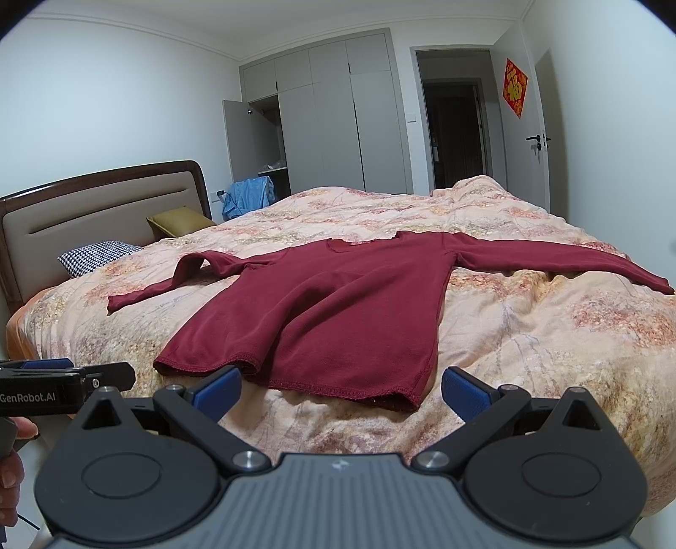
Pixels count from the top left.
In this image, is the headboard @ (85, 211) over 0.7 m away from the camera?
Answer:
yes
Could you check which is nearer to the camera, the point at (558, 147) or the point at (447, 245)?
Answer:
the point at (447, 245)
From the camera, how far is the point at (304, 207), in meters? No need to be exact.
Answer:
1.8 m
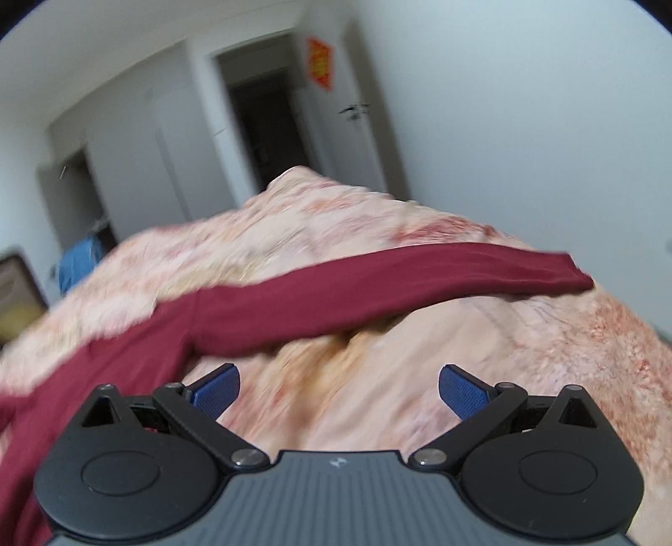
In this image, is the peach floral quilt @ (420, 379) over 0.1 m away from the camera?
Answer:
yes
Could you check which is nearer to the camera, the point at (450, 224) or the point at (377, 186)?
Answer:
the point at (450, 224)
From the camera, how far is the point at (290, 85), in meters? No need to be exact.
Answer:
3.6 m
